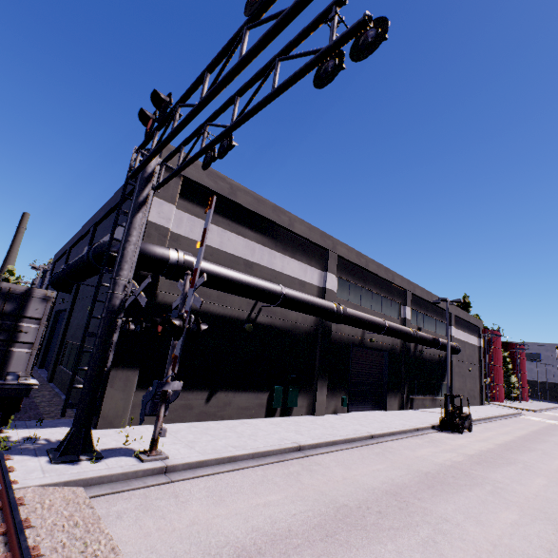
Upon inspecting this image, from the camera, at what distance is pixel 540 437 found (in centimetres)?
2071

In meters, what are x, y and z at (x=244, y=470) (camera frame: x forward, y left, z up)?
(8.79, 0.98, -5.53)

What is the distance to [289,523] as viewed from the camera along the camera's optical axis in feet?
20.5

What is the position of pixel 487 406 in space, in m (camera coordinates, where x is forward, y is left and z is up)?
(38.32, -26.57, -16.24)

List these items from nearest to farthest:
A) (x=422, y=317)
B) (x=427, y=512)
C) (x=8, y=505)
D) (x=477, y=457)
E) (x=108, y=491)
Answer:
(x=8, y=505), (x=108, y=491), (x=427, y=512), (x=477, y=457), (x=422, y=317)

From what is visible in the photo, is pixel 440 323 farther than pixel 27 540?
Yes

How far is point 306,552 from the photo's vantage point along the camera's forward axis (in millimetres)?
5358

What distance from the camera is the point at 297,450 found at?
10.9 metres

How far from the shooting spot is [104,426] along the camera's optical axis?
33.3 ft

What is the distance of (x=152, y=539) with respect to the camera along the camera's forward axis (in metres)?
5.25

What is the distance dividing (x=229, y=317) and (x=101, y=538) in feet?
31.2

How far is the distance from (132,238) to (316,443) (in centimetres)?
977

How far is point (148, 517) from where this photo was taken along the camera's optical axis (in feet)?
19.3

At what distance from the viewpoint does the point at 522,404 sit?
53938 millimetres

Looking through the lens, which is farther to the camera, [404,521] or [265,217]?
[265,217]

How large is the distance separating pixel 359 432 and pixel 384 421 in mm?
4601

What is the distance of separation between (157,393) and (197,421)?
490cm

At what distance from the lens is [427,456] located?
12508mm

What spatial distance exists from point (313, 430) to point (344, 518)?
711 cm

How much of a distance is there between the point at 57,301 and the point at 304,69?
2789 cm

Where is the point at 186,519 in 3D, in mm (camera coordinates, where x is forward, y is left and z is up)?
(5963, 1801, -4709)

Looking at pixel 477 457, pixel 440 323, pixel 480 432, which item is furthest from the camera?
pixel 440 323

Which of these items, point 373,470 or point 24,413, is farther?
point 24,413
